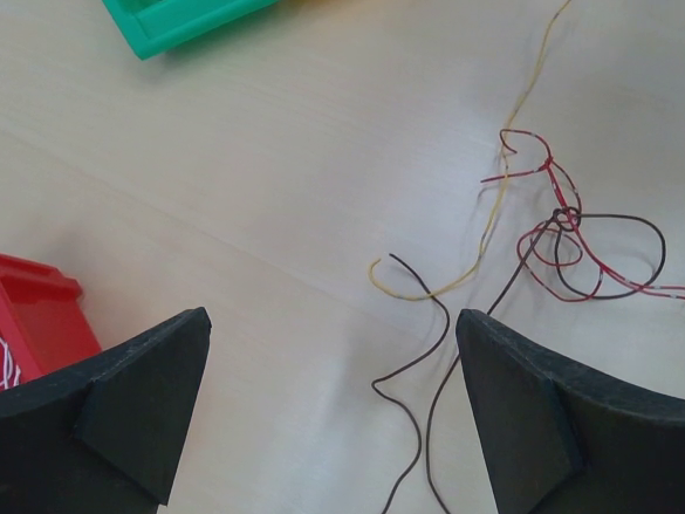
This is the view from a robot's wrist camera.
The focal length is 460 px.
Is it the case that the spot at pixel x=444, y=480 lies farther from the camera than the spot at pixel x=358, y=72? No
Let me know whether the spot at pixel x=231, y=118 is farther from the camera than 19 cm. Yes
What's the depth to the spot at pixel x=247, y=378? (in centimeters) 29.9 cm
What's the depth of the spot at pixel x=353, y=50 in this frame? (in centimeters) 33.9 cm
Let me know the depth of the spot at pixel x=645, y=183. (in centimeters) 27.8 cm
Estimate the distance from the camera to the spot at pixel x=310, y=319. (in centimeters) 30.0 cm
